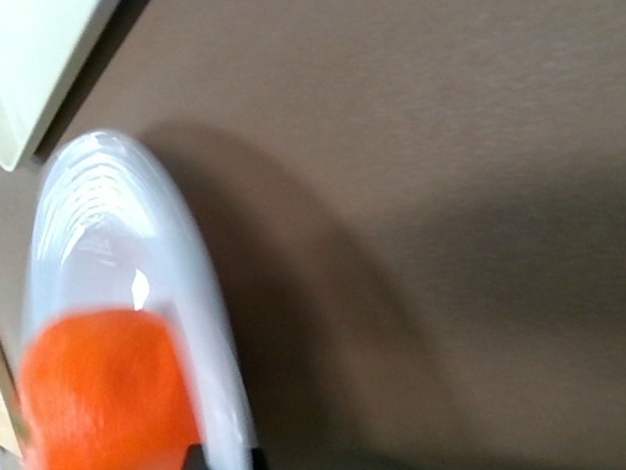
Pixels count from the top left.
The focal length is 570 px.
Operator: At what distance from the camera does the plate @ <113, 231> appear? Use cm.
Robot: 20.5
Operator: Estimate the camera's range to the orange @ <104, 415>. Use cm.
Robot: 15.3
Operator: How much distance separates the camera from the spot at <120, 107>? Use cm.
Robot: 21.8
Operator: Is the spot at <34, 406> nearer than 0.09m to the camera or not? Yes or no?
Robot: no
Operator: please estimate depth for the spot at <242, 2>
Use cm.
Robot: 14.9
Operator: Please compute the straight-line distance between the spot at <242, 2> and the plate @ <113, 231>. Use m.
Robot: 0.099
